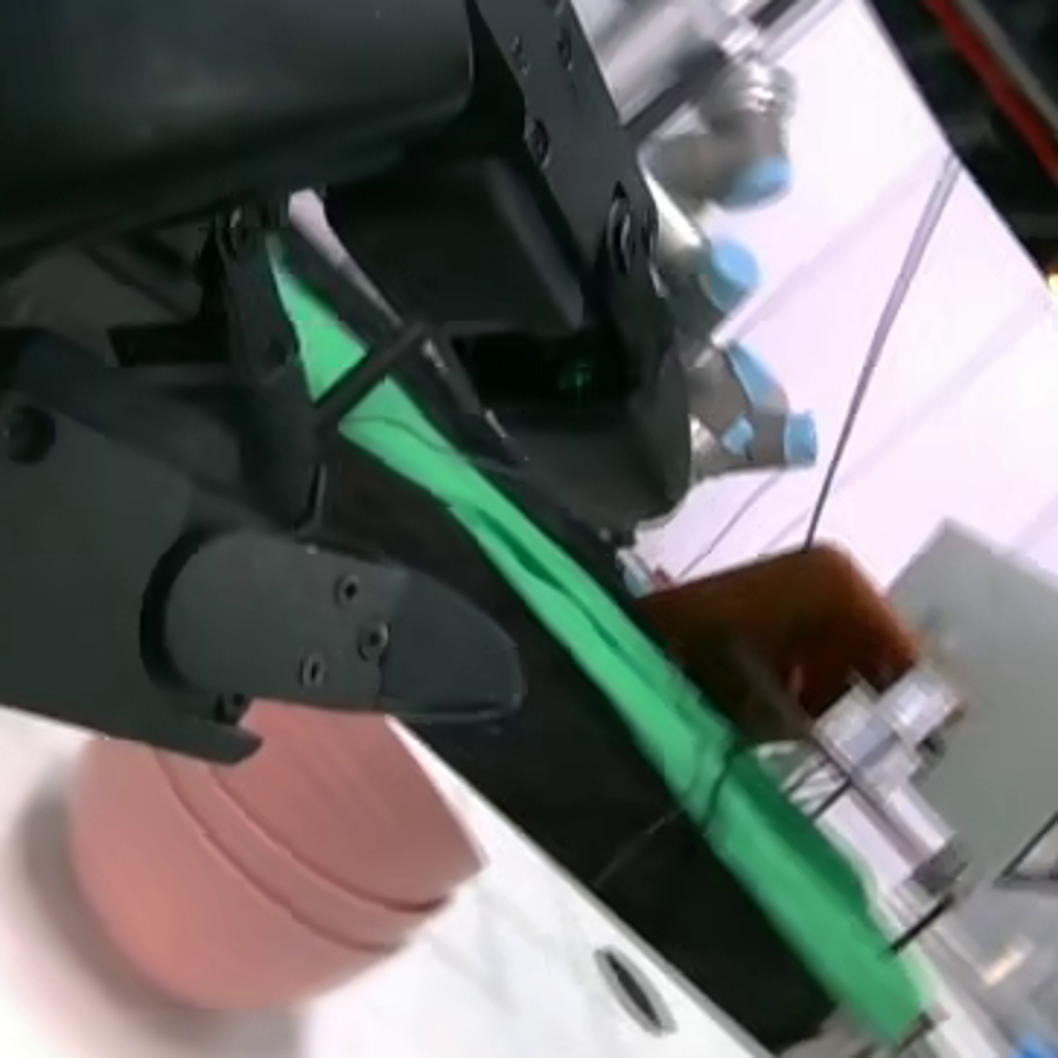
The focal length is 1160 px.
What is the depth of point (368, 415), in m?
1.03
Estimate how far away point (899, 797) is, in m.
1.48
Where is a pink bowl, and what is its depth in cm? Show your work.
Position in the image: (228, 951)
Endpoints: (73, 802), (312, 998)
Apparent size = sqrt((312 - 73)^2 + (998 - 802)^2) = 309 px
Actual size ≈ 8.5 cm
Depth = focal length * actual size / apparent size = 1160 * 8.5 / 309 = 31.9 cm
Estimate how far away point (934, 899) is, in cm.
108.6
